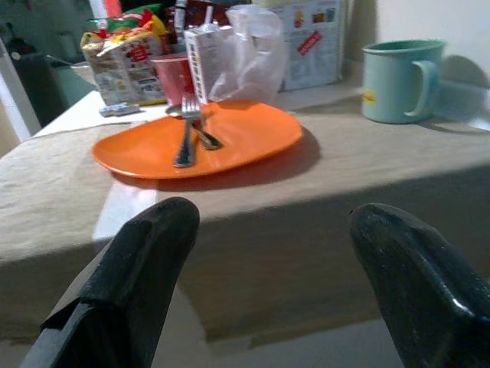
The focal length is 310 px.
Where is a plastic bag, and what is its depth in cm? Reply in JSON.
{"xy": [254, 57], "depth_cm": 42.1}
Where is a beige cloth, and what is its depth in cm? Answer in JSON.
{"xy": [272, 272], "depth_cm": 27.6}
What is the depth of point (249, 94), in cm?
44.6
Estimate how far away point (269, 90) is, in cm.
45.6
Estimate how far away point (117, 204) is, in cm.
26.6
